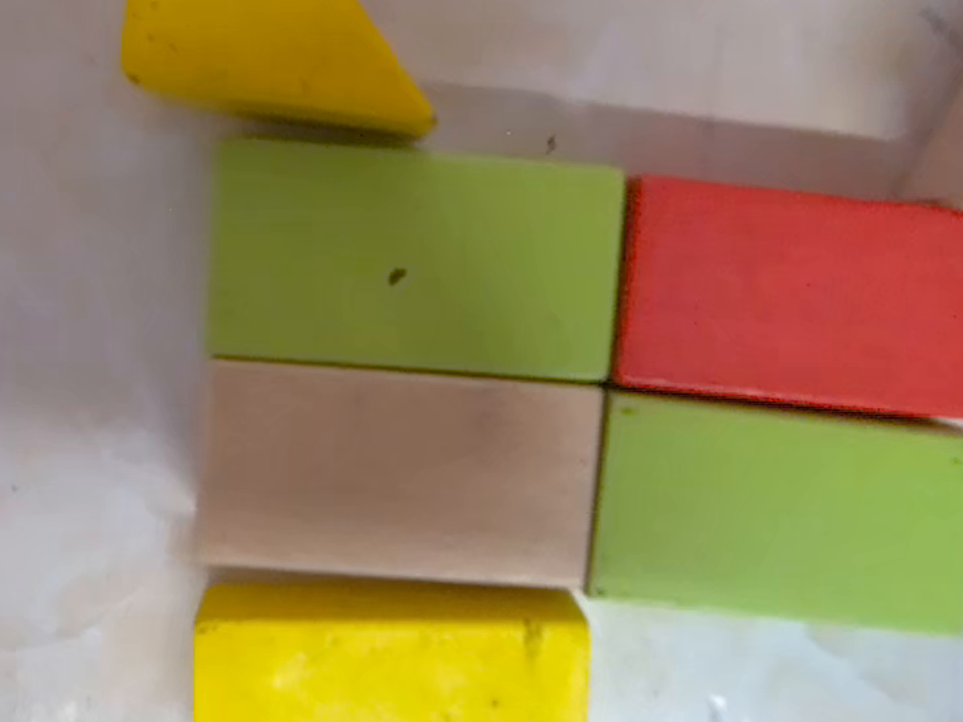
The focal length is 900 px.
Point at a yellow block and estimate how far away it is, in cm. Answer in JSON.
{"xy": [386, 697], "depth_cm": 13.6}
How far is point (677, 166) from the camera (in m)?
0.14
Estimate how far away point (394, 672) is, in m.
0.14
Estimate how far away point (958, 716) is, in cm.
15.4
